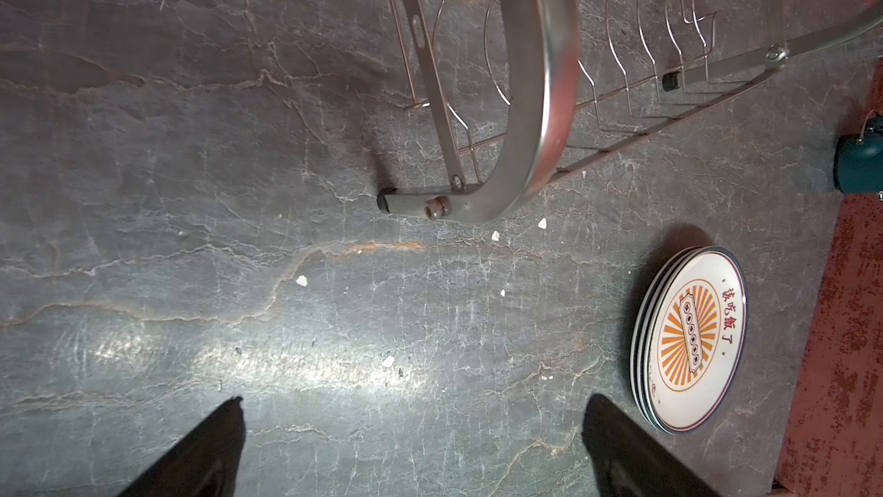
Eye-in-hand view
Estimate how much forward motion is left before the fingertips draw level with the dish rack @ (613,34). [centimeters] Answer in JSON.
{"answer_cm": 27.0}
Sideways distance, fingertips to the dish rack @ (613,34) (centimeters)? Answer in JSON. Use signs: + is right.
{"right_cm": 17.7}
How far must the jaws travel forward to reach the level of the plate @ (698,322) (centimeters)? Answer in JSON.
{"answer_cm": 21.6}
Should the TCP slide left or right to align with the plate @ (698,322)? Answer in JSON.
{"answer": "right"}
